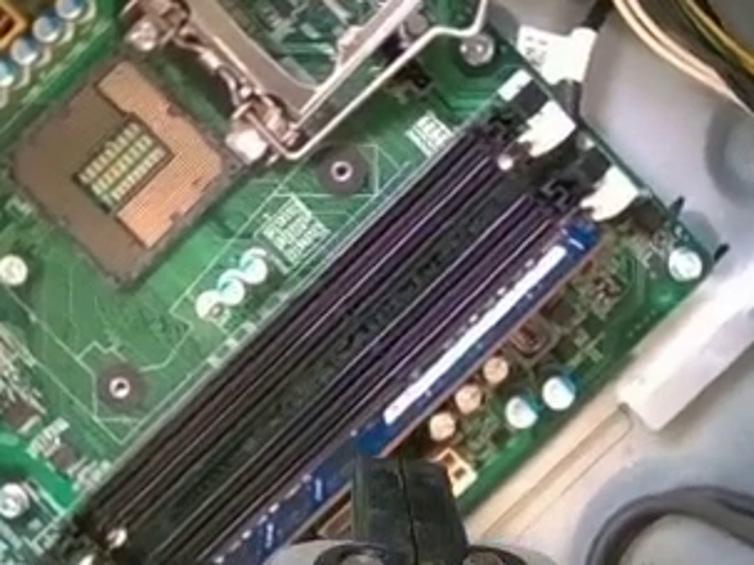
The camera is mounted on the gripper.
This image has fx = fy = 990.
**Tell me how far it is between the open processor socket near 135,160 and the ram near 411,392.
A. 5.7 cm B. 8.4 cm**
B

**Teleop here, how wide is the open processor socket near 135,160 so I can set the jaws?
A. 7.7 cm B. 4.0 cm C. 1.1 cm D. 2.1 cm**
B

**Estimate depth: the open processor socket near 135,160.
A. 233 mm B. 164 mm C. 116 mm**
A

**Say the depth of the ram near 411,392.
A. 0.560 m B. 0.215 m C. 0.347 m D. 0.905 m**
B

